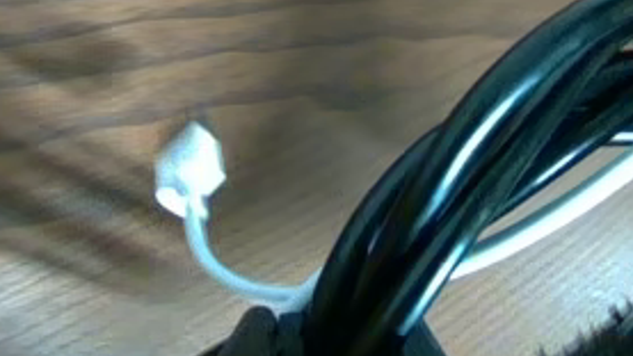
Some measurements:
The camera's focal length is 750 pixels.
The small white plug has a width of 23 mm.
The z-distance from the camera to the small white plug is 201 mm.
